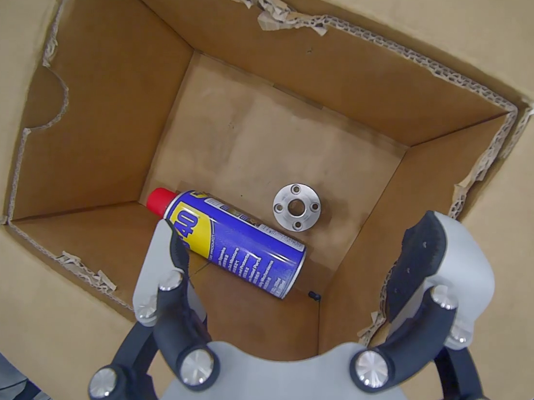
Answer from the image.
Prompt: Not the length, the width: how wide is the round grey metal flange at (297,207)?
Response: 5.5 centimetres

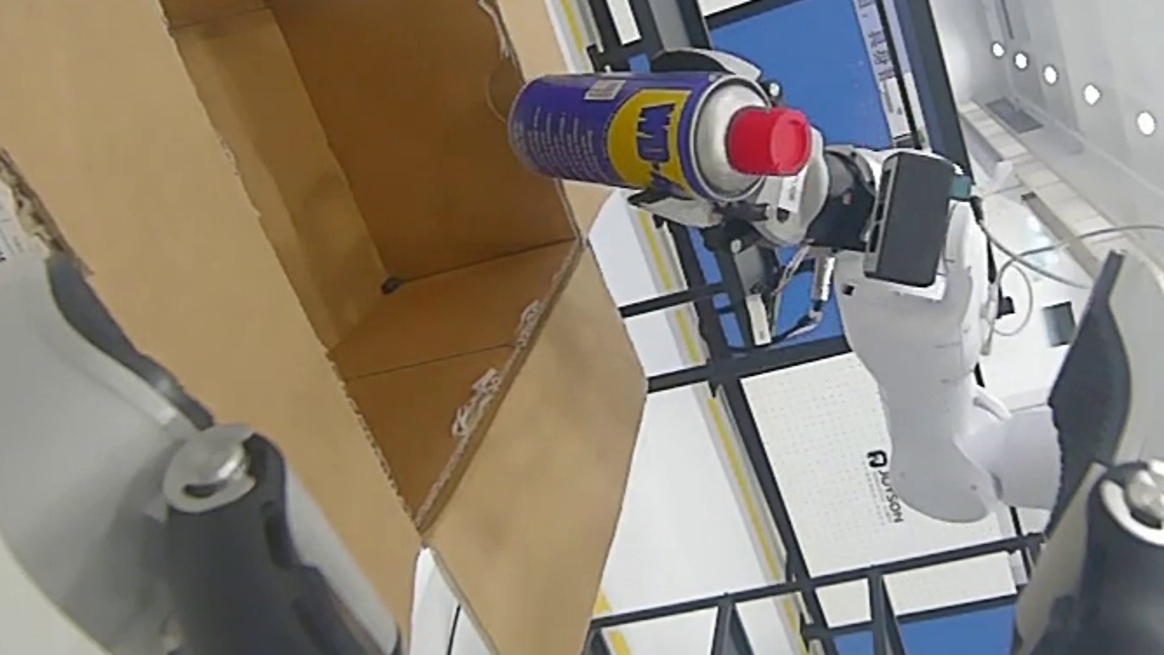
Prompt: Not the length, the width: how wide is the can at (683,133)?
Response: 5.8 centimetres

